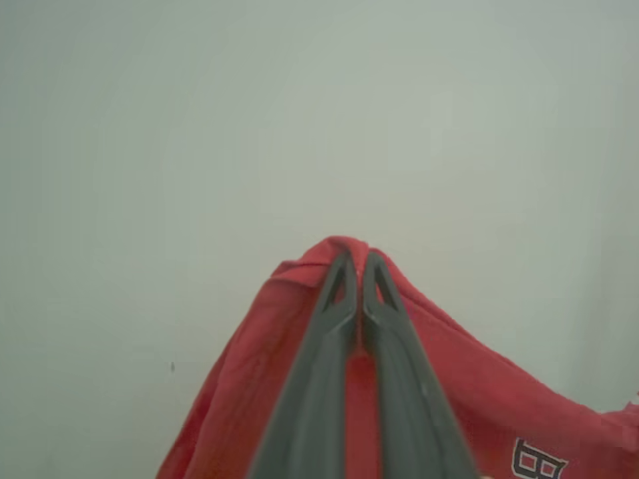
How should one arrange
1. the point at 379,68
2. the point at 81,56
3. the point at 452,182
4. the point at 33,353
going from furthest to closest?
the point at 452,182, the point at 379,68, the point at 81,56, the point at 33,353

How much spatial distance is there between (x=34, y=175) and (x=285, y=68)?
0.291 meters

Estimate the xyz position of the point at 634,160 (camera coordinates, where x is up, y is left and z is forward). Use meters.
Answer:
(0.154, -0.605, 0.556)

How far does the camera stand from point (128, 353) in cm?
31.9

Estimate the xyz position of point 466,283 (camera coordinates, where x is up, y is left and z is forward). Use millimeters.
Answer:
(-77, -259, 539)

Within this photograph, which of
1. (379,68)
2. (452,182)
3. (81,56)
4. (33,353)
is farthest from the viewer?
(452,182)

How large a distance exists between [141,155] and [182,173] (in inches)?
2.20

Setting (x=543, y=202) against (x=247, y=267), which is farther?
(x=543, y=202)

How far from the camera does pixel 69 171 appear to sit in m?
0.320

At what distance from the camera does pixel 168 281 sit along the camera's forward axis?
1.072 ft

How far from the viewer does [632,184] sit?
21.95 inches

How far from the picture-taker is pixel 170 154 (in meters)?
0.370

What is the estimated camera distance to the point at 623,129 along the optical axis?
1.788 feet

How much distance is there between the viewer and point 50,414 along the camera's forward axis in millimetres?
297

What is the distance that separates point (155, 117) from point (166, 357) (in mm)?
265

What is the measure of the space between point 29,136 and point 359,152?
371 millimetres

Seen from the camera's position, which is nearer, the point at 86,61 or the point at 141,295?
the point at 141,295

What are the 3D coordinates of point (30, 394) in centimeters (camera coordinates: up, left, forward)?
(-13.9, 25.8, 29.1)

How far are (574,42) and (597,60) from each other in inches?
2.25

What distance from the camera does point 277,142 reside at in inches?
16.15

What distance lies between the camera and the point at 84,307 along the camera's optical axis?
0.303m

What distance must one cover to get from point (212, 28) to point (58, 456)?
48.3 cm

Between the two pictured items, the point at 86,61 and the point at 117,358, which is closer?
the point at 117,358
